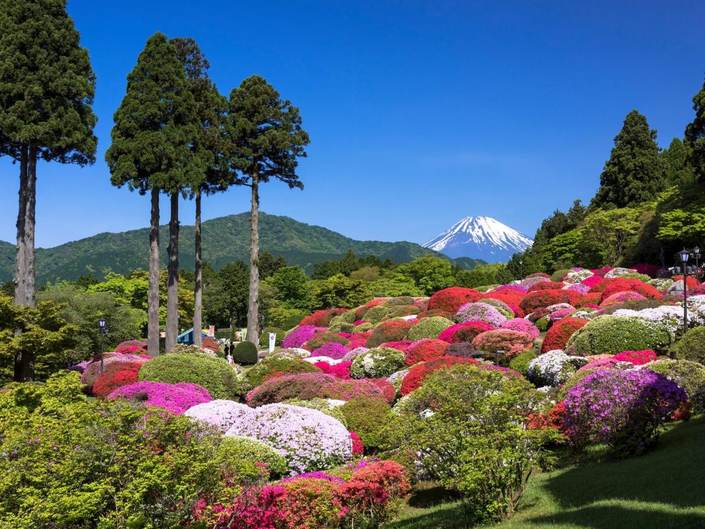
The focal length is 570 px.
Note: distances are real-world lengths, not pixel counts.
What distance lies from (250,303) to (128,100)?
38.9ft

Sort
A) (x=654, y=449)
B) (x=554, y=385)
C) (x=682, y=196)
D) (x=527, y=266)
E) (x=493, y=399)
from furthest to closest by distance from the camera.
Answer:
(x=527, y=266)
(x=682, y=196)
(x=554, y=385)
(x=654, y=449)
(x=493, y=399)

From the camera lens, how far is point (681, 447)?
10.3 metres

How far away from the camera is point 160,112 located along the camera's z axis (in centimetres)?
2452

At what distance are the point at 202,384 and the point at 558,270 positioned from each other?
121ft

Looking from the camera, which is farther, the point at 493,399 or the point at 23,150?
the point at 23,150

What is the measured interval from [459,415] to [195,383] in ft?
41.7

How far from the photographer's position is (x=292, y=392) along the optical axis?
17.2 m

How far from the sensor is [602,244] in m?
48.7

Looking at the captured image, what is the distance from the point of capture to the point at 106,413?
9183mm

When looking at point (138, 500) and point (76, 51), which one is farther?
point (76, 51)

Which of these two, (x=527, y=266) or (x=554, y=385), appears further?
(x=527, y=266)

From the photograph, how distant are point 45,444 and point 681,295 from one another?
25.5m

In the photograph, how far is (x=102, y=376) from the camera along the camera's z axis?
2059cm

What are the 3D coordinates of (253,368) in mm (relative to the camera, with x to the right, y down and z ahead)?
(-3887, 4096, 22230)

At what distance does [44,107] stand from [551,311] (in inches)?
936

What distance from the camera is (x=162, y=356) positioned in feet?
65.8

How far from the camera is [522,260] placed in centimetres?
6939

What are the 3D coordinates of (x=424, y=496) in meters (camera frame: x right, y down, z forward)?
(1.46, 4.75, 11.54)

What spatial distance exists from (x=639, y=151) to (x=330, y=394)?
165 ft

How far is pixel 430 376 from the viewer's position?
11.3 meters

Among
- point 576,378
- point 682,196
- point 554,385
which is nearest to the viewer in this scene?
point 576,378

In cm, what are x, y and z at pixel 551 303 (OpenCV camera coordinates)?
(1026, 204, 2936)
